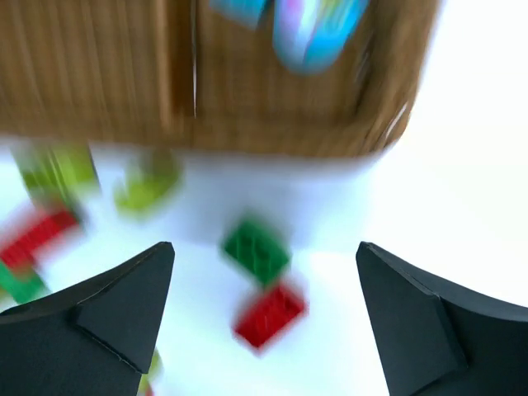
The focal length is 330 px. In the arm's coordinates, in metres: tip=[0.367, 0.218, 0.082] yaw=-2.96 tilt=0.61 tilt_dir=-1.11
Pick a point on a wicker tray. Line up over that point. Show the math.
Wicker tray: at (100, 70)
Going straight down, the gripper lands at: (289, 197)
Gap right in the picture ≈ -0.134 m
Gap up in the picture ≈ 0.090 m
Picture right, in the arm's axes = (cos(yaw), sin(yaw)) = (cos(-2.96), sin(-2.96)) = (-0.984, -0.181)
Picture up, in the arm's axes = (-sin(yaw), cos(yaw)) = (0.181, -0.984)
Move = gap right * picture right + gap up * picture up = -0.134 * (-0.984, -0.181) + 0.090 * (0.181, -0.984) = (0.148, -0.064) m
New position = tip + move = (0.367, 0.218) + (0.148, -0.064) = (0.515, 0.154) m
Distance to move = sqrt(0.148^2 + (-0.064)^2) = 0.161 m
Lined up to begin with (within 0.02 m)? 0.161 >= 0.02, so no
